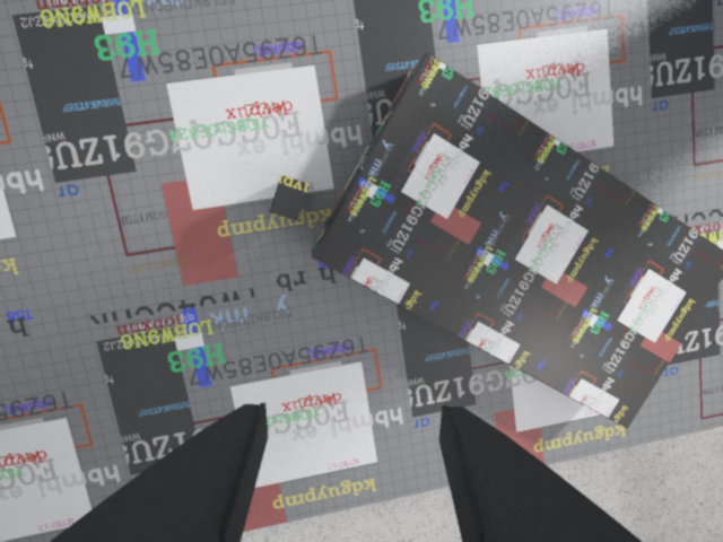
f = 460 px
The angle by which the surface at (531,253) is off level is 0°.
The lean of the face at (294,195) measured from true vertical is 90°.
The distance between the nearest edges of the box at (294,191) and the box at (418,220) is 1.8 cm.
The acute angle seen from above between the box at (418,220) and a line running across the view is 30°.
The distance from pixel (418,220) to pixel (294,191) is 7.8 cm.
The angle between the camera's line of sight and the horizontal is 79°.
